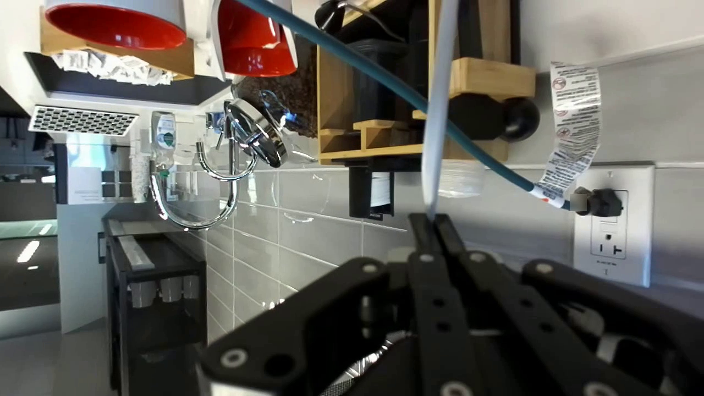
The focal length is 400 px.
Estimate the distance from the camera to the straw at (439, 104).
16 centimetres.
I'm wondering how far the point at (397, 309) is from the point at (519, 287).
4 centimetres.
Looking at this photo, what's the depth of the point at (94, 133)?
154 centimetres.
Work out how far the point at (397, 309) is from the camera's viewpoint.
12 centimetres.
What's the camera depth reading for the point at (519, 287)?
10 centimetres.
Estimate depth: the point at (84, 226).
315 centimetres.
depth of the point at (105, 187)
308 centimetres.
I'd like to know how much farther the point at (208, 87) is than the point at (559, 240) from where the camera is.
72 centimetres.
